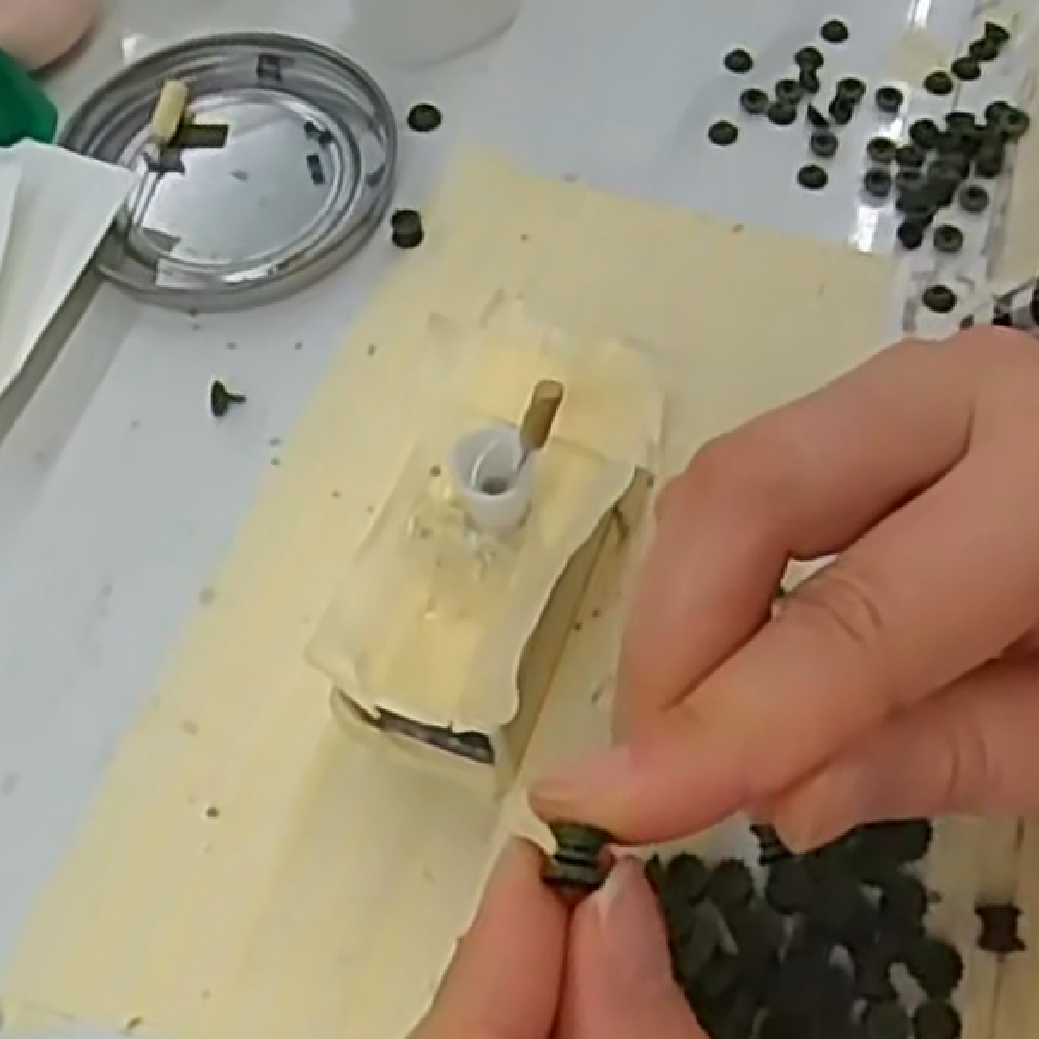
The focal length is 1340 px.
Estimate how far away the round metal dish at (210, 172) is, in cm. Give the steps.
Edges: (62, 146), (398, 146)
Real size ≈ 8.1 cm
Size in pixels = 398 - 62 = 336 px
Depth = focal length · real size / size in pixels = 1340 · 8.1 / 336 = 32.3 cm
